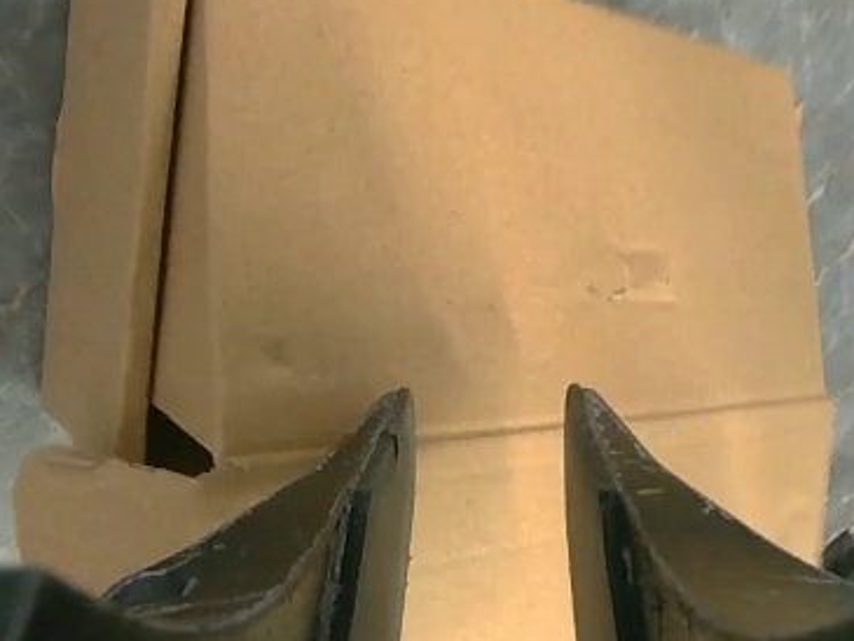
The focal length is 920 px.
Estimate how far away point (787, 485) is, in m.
0.235
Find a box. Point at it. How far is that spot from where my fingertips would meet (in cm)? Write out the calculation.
Where the fingertips would meet: at (484, 407), depth ~ 14.9 cm
Box: at (361, 167), depth ~ 15.5 cm
Ahead = object depth - fingertip depth = 15.5 - 14.9 = 0.6 cm
Right of the fingertips ~ -2.1 cm
Down from the fingertips ~ -4.0 cm
Distance = sqrt(ahead**2 + right**2 + down**2) = sqrt(0.6**2 + (-2.1)**2 + (-4.0)**2) = 4.6 cm
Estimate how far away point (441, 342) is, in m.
0.163
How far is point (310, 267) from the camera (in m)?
0.147
